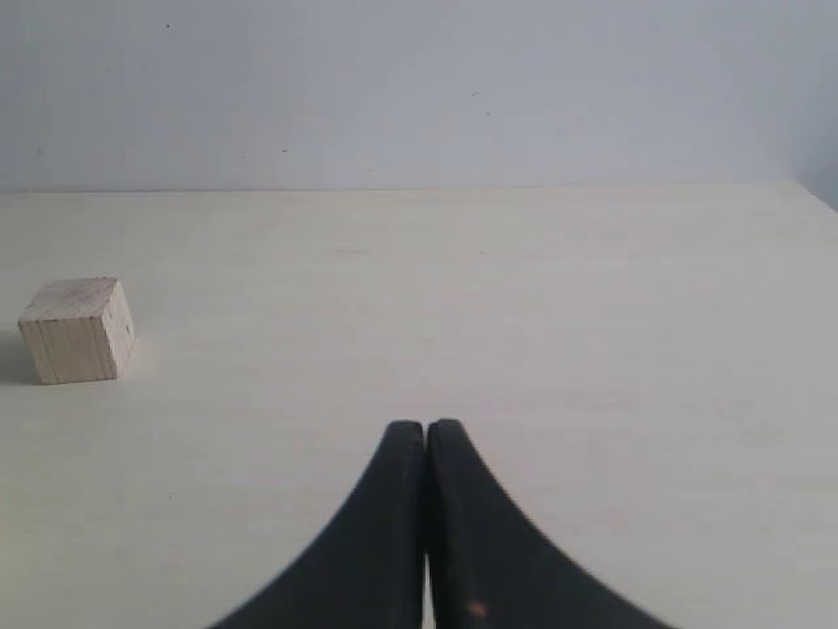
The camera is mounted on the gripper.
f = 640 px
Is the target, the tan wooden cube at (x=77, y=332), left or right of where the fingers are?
Left
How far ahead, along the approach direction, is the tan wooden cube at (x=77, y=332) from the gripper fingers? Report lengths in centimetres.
Around 27.0 cm
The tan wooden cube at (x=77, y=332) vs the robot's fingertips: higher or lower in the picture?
Higher
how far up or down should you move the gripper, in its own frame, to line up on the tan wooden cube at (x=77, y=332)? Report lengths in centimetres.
Down 9.2 cm
